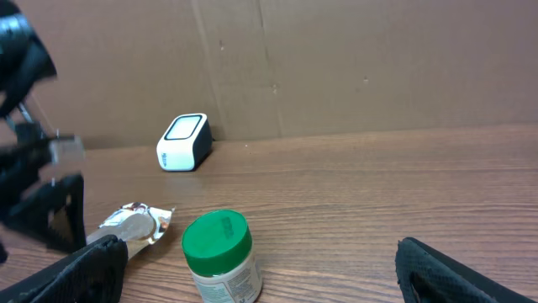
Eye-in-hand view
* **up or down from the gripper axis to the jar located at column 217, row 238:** down
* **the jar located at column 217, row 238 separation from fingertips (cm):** 17.5
